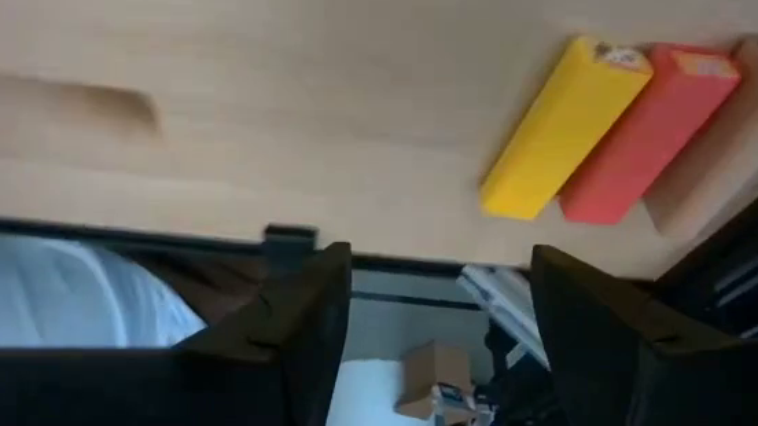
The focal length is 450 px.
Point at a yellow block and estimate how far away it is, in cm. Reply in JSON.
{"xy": [565, 127], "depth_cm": 14.0}
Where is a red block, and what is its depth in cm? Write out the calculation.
Location: (648, 133)
Edges: (567, 220), (710, 49)
Apparent span = sqrt((710 - 567)^2 + (220 - 49)^2) = 223 px
Physical span ≈ 7.5 cm
Distance = focal length * physical span / apparent span = 450 * 7.5 / 223 = 15.1 cm
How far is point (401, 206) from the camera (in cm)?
19.5
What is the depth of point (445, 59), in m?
0.136
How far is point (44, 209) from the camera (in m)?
0.206
